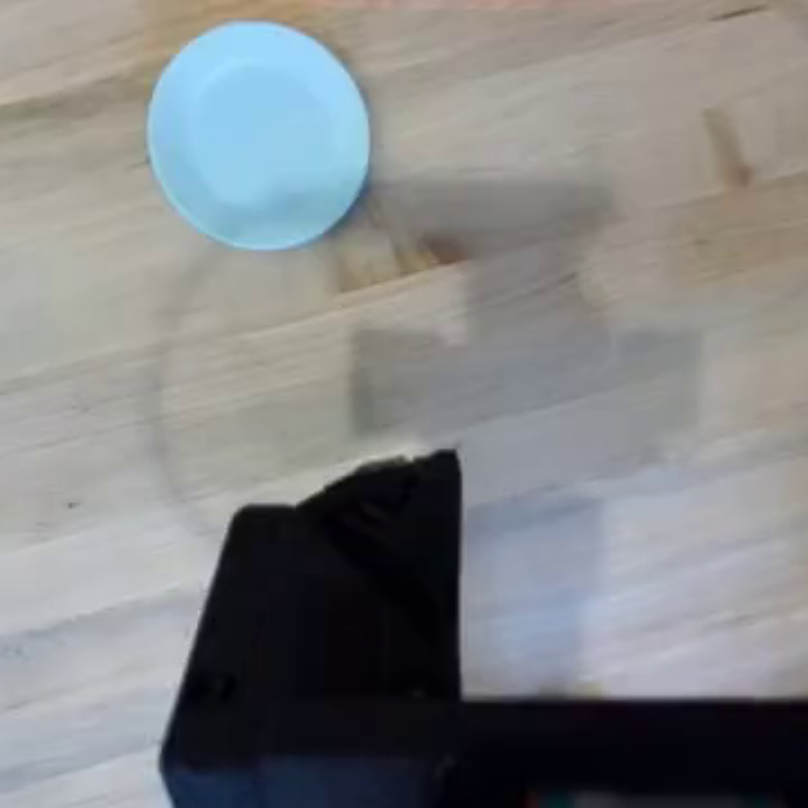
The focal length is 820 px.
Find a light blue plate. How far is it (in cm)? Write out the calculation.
Location: (259, 131)
Opposite edges: (147, 135), (369, 135)
Size in pixels = 369 - 147 = 222 px
Actual size ≈ 11.5 cm
Depth = focal length * actual size / size in pixels = 820 * 11.5 / 222 = 42.5 cm
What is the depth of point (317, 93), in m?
0.428
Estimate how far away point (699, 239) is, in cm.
45.9
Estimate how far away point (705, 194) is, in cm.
45.5
